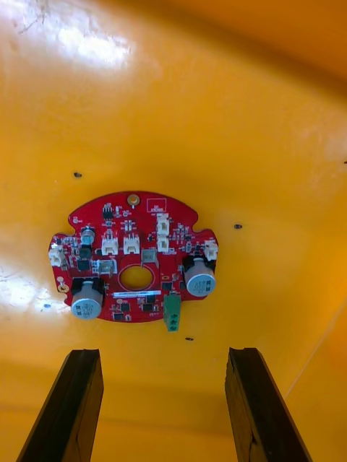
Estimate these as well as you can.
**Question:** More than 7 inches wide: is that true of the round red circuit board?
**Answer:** no

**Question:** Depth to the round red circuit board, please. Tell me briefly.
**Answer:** 6 inches from the camera.

